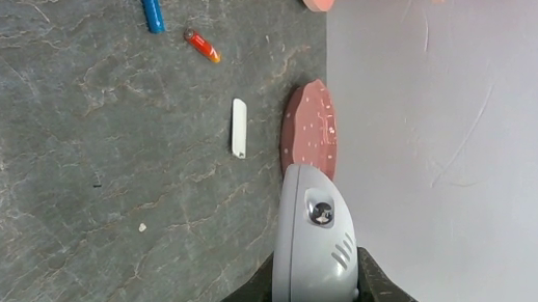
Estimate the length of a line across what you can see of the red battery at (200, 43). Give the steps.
Actual size ≈ 4.0 cm
Opposite edges: (185, 31), (219, 59)
Apparent size = √((219 - 185)² + (59 - 31)²) = 44 px
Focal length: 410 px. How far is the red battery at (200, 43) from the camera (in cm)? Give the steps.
Distance from the camera = focal length · actual size / apparent size = 410 · 4.0 / 44 = 37.3 cm
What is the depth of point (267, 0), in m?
0.478
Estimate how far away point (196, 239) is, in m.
0.375
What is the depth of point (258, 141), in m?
0.480
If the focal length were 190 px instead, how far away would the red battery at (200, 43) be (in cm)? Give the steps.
Distance from the camera = focal length · actual size / apparent size = 190 · 4.0 / 44 = 17.3 cm
